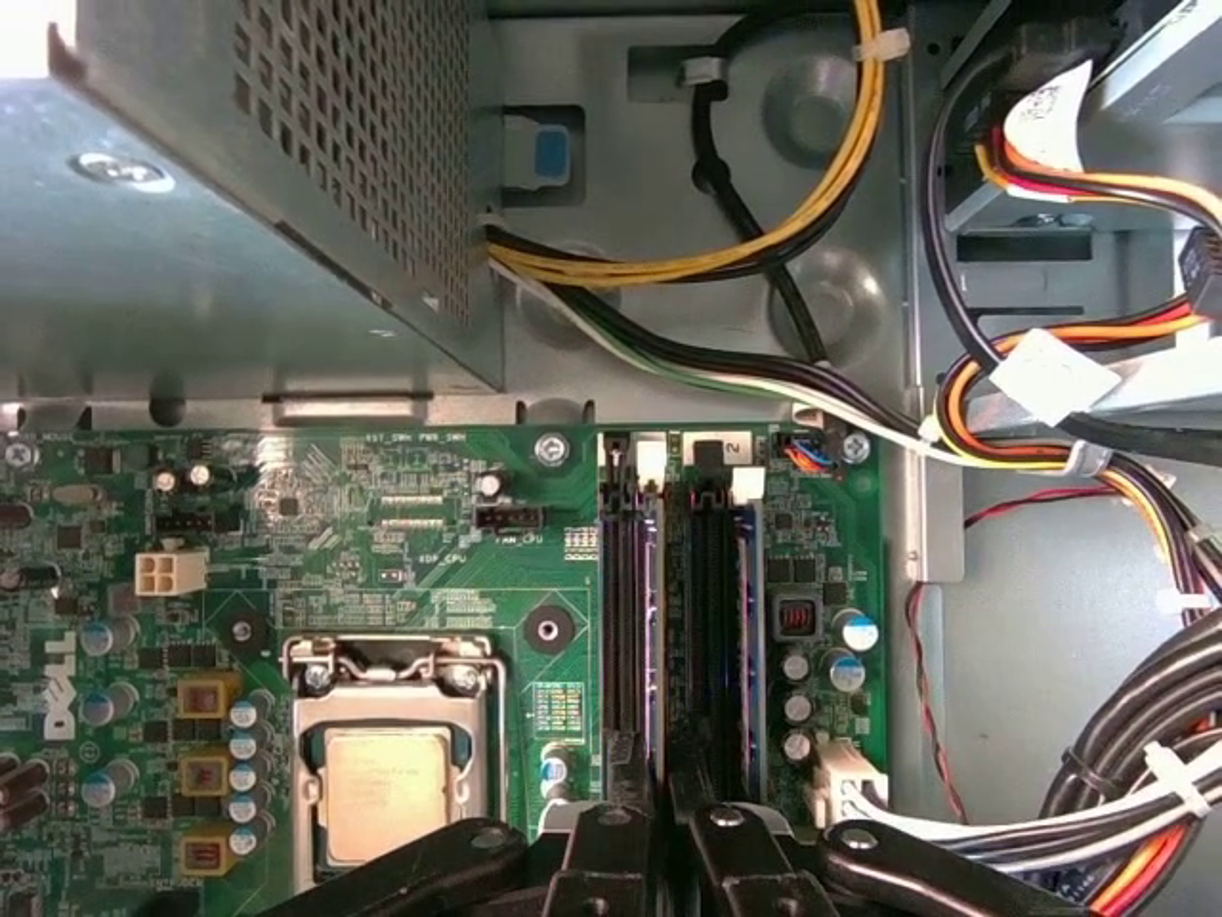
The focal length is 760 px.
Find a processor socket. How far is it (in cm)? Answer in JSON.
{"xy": [394, 782], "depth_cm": 17.6}
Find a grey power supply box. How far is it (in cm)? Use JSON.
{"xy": [230, 191], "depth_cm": 6.1}
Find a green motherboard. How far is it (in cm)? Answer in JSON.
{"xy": [382, 514], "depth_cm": 18.4}
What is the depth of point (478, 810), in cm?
17.6
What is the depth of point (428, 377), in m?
0.162
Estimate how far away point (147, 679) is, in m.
0.184
